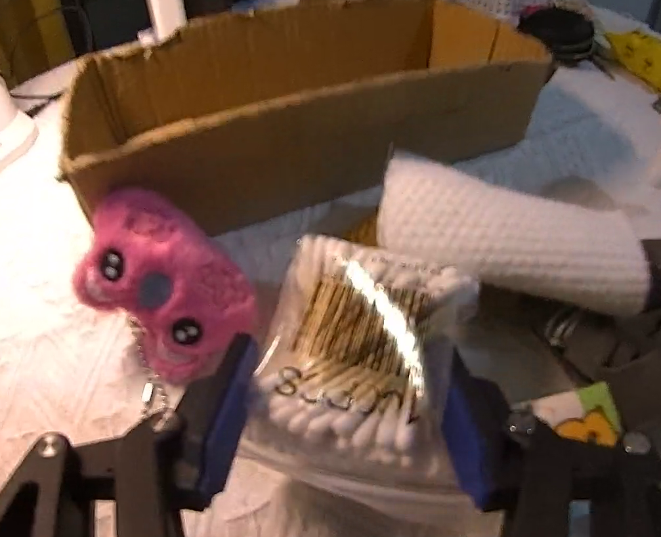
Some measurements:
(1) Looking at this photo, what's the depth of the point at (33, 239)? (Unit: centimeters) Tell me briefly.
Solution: The depth is 19.0 cm.
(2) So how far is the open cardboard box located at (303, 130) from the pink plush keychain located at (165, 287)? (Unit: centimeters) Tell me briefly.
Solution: I get 8.1 cm.
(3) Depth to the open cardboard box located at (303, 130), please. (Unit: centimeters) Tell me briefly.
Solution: Looks like 15.4 cm.
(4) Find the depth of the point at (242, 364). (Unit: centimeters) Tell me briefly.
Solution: Approximately 10.1 cm.
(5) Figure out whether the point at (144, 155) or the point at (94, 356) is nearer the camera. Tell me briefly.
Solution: The point at (144, 155), by the look of it.
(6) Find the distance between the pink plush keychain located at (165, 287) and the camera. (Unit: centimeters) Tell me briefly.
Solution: It's about 13.4 cm away.
